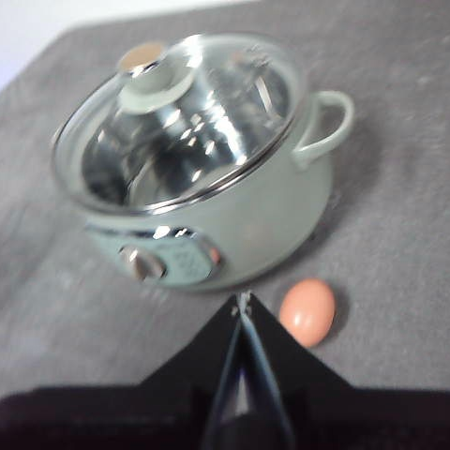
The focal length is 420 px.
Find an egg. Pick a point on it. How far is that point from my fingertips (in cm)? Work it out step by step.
Where the fingertips would meet: at (242, 305), depth ~ 13.4 cm
Egg: at (307, 310), depth ~ 33.3 cm
Forward = object depth - fingertip depth = 33.3 - 13.4 = 19.9 cm
Right of the fingertips ~ 5.1 cm
Down from the fingertips ~ 4.3 cm
Total distance = sqrt(forward**2 + right**2 + down**2) = sqrt(19.9**2 + 5.1**2 + 4.3**2) = 21.0 cm
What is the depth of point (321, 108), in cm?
35.8
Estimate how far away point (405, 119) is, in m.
0.479
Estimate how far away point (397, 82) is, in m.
0.523
